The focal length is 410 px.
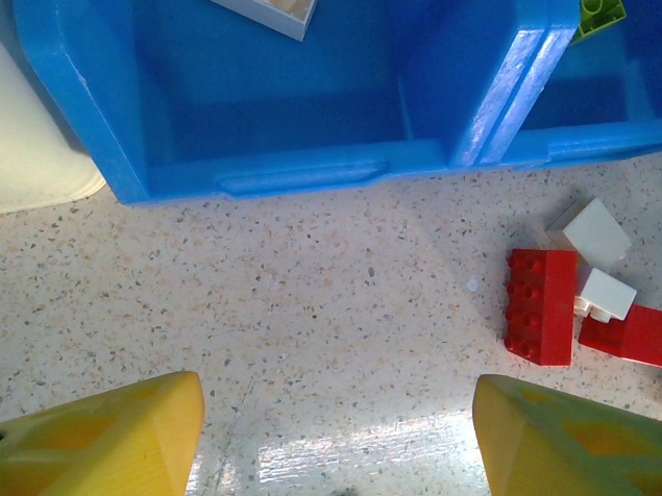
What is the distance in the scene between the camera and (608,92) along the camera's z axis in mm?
252

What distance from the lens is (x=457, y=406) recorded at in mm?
245

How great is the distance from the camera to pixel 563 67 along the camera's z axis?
24.8 cm

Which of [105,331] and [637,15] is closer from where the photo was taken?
[105,331]

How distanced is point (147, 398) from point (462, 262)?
0.20 metres

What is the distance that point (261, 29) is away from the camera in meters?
0.22

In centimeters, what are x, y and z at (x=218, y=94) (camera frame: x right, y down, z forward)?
(-6.0, -8.2, 21.6)

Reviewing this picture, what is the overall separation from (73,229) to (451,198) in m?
0.21

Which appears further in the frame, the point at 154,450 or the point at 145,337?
the point at 145,337

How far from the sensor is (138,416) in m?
0.07

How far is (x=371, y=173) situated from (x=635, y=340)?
182mm

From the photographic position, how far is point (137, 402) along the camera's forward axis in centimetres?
7.4

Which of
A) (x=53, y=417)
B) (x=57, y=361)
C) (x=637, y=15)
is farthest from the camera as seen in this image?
(x=637, y=15)

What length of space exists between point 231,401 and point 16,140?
159 mm

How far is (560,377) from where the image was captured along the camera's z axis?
0.26m

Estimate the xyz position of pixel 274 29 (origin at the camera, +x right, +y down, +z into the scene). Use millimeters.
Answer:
(-30, -116, 214)

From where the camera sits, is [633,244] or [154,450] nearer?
[154,450]

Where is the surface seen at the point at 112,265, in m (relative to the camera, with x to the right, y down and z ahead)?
(-0.115, 0.009, 0.212)

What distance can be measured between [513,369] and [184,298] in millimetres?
201

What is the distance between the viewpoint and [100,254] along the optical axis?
0.694ft

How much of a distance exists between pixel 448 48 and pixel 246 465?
0.23 m

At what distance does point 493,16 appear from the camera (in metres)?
0.13

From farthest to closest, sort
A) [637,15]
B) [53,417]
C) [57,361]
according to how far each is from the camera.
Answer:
[637,15] → [57,361] → [53,417]
